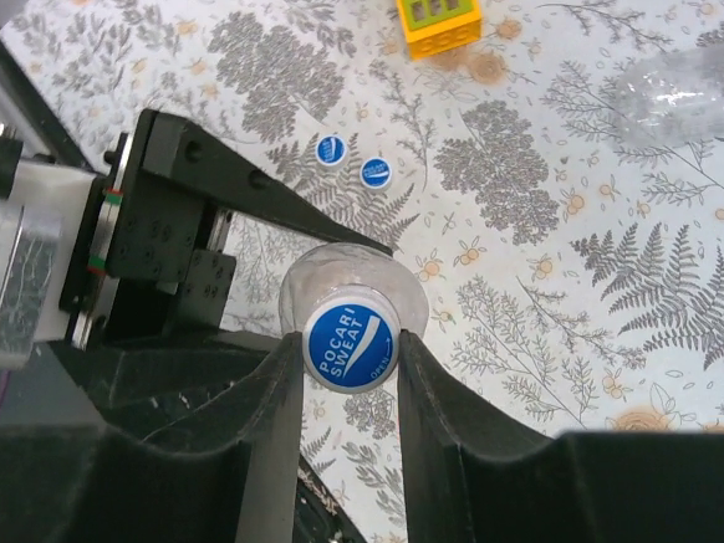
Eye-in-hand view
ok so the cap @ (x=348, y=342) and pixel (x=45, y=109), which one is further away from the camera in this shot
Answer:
That would be pixel (x=45, y=109).
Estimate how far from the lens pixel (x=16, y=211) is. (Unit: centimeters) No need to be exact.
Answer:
Maybe 12 cm.
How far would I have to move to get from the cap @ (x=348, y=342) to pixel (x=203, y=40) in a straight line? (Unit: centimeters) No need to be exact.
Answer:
They're about 46 cm apart.
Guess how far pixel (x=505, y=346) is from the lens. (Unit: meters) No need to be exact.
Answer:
Somewhere near 0.41 m.
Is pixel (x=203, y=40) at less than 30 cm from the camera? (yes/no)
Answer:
no
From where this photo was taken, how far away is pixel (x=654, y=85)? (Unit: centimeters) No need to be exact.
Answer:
The depth is 40 cm.
